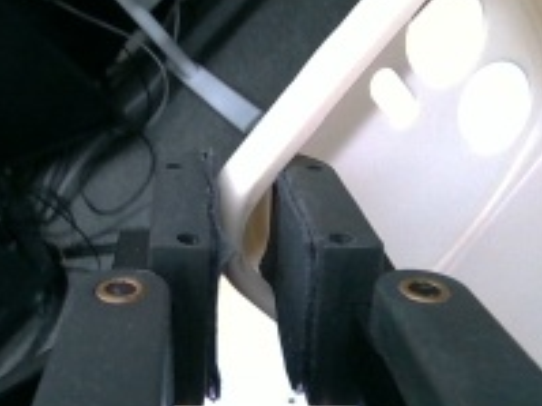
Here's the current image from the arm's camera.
Depth reading at the point at (134, 197)?
Options: 153cm | 269cm | 87cm | 471cm
Answer: 153cm
Which one's further back, the point at (183, 9) or the point at (110, 203)?
Options: the point at (183, 9) | the point at (110, 203)
Answer: the point at (183, 9)
Give the depth of the point at (200, 36) relative to the camera.
Options: 249cm | 176cm
Answer: 176cm
Which is nearer in depth, the point at (93, 132) or the point at (6, 39)?
Options: the point at (6, 39) | the point at (93, 132)
Answer: the point at (6, 39)
How far is the point at (524, 25) from me, looking through this camera?
Options: 15cm | 25cm | 8cm
Answer: 15cm
